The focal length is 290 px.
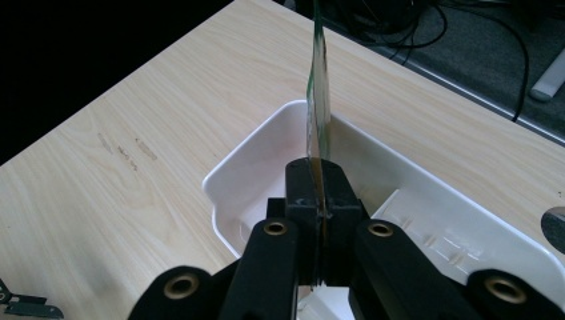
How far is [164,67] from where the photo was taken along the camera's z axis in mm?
441

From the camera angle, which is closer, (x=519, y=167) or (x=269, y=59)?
(x=519, y=167)

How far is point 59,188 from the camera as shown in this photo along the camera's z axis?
36.4 centimetres

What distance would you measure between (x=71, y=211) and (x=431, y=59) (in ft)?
4.220

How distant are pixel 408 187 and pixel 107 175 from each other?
34.8 cm

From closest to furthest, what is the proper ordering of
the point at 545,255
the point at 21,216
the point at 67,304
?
the point at 545,255, the point at 67,304, the point at 21,216

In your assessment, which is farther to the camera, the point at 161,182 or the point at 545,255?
the point at 161,182

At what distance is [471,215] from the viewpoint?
0.678 ft

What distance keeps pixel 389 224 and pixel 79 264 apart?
36.1cm

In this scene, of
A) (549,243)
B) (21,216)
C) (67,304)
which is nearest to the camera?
(549,243)

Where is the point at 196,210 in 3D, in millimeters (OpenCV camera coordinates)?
(-96, 56, 324)

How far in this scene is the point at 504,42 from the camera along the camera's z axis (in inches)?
45.69

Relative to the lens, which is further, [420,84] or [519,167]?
[420,84]

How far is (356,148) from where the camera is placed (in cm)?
25.6

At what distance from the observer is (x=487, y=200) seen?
0.288m

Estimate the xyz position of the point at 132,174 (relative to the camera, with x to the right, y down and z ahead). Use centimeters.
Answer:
(-18.6, 1.8, 35.8)

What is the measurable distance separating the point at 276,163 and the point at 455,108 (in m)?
0.223

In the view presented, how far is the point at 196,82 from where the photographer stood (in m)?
0.417

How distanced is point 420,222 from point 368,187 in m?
0.055

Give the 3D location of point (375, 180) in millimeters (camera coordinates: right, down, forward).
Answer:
(86, 19, 268)

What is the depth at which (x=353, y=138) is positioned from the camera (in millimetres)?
249

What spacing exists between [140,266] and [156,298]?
0.296m

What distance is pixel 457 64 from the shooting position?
3.757ft
